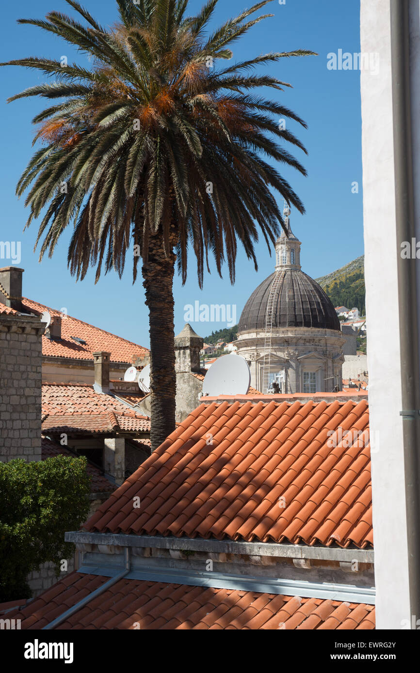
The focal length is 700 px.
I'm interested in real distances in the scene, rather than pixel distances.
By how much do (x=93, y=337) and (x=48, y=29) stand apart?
2401cm

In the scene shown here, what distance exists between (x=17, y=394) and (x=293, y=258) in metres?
51.5

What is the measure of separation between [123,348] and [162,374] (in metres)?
22.9

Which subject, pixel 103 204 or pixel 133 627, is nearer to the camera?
pixel 133 627

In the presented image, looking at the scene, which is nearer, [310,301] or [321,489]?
[321,489]

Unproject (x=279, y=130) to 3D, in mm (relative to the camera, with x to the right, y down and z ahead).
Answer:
(1518, -4502, 15312)

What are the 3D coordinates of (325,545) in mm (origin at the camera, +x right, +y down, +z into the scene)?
(1243, 2264, 7574)

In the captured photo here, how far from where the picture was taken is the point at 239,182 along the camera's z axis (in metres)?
15.2

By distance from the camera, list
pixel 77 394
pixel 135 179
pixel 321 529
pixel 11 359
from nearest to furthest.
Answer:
pixel 321 529, pixel 135 179, pixel 11 359, pixel 77 394

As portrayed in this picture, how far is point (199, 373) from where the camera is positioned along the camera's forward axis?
27.6 m

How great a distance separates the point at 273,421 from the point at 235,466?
102 centimetres

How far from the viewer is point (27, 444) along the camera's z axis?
778 inches

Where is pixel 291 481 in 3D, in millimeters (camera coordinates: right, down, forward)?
(1027, 1843, 8875)

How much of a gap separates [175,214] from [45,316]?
1707 centimetres

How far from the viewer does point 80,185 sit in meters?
14.6

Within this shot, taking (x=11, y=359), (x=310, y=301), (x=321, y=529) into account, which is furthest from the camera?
(x=310, y=301)

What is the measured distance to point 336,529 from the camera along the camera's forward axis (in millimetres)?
7613

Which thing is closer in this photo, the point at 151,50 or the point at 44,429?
the point at 151,50

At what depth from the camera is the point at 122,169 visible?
1419cm

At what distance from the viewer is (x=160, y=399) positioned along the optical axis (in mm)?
15016

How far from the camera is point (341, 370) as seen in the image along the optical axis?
64.8m

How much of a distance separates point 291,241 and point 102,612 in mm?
62738

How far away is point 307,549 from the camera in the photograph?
762 centimetres
